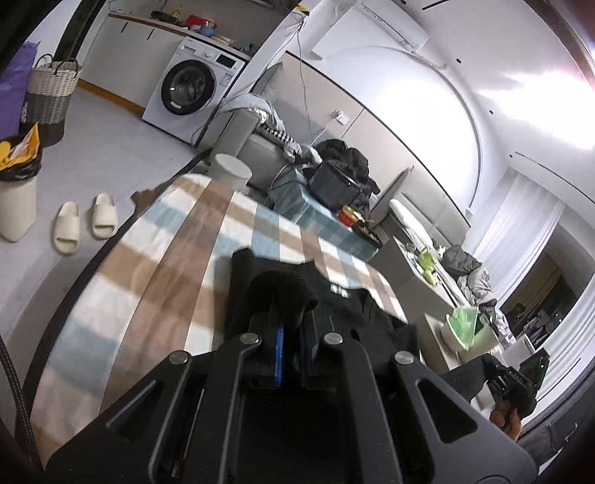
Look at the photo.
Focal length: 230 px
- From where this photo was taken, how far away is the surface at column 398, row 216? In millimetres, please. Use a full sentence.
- In this image, the depth of the surface at column 398, row 216 is roughly 2820 mm.
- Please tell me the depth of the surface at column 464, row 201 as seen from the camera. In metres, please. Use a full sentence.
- From the viewpoint of this photo, the surface at column 464, row 201 is 3.358 m away.
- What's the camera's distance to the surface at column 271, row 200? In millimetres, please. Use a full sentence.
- From the lens, the surface at column 271, row 200 is about 1768 mm away.
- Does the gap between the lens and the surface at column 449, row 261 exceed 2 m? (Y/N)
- Y
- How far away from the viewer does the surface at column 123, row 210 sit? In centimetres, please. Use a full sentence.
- The surface at column 123, row 210 appears at a camera distance of 97.0 cm.
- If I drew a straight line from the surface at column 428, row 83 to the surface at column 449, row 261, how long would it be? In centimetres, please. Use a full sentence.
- A string stretched from the surface at column 428, row 83 to the surface at column 449, row 261 would measure 248.8 cm.
